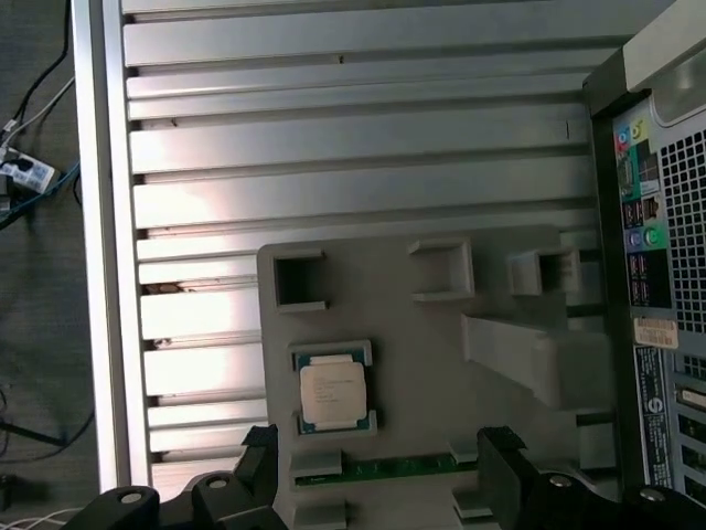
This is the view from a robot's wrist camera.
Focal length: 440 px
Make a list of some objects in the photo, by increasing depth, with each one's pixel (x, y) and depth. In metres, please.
1. green RAM module: [425, 465], 0.293 m
2. gray plastic tray: [409, 296], 0.307 m
3. white power adapter: [24, 170], 1.089 m

